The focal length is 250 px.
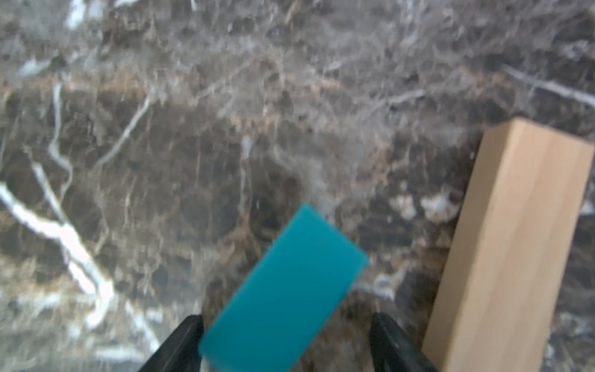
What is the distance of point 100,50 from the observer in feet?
0.35

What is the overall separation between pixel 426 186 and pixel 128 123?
129mm

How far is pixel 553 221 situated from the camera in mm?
92

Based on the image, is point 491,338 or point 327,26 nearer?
point 491,338

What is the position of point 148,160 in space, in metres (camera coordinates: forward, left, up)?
(0.103, 0.064, 0.010)

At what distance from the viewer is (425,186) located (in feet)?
0.35

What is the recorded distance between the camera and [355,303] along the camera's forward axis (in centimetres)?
10.1

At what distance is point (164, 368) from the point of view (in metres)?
0.07

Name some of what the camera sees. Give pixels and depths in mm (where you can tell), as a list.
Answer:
- tan block (508,255): 91 mm
- teal block (289,294)

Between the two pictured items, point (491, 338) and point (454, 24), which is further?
point (454, 24)

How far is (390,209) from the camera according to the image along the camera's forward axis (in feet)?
0.34

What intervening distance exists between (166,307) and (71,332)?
0.04 meters

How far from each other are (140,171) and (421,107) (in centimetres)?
12.2

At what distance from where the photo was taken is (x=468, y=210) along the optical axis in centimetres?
10.0

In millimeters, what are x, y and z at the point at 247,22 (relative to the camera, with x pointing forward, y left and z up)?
(109, 22, 68)

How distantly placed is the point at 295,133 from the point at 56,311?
12.0cm

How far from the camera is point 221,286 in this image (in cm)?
9.9
